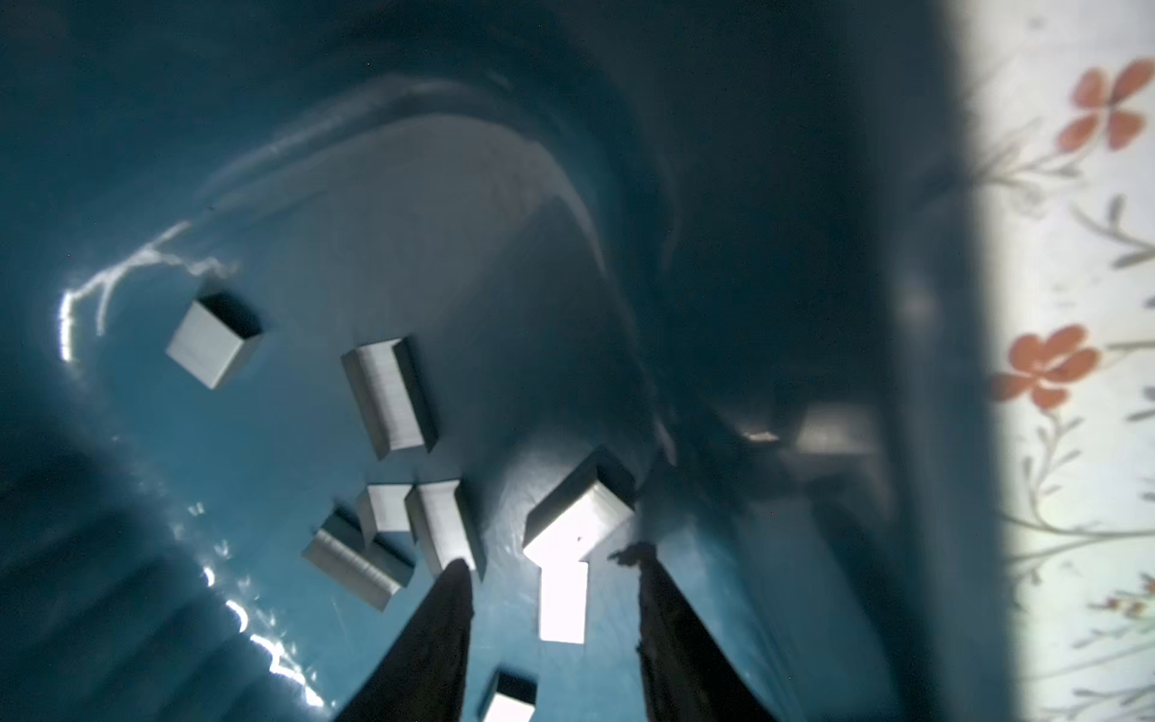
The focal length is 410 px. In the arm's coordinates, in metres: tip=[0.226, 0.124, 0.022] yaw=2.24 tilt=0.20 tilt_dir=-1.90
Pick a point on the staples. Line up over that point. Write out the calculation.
Staples: pixel (387, 394)
Spot straight below the gripper: (555, 550)
Gap right in the image: about -0.041 m
Gap up in the image: about 0.038 m
Image right, in the arm's axes = (cos(yaw), sin(yaw)) = (cos(2.24), sin(2.24)) = (-0.620, 0.784)
Image up, in the arm's axes = (-sin(yaw), cos(yaw)) = (-0.784, -0.620)
Move = gap right * image right + gap up * image up = -0.041 * (-0.620, 0.784) + 0.038 * (-0.784, -0.620) = (-0.004, -0.056) m
Goal = tip + move = (0.226, 0.124) + (-0.004, -0.056) = (0.222, 0.068) m
Length of the move = sqrt((-0.004)^2 + (-0.056)^2) = 0.056 m
Lined up to begin with (within 0.02 m)? 0.056 >= 0.02, so no
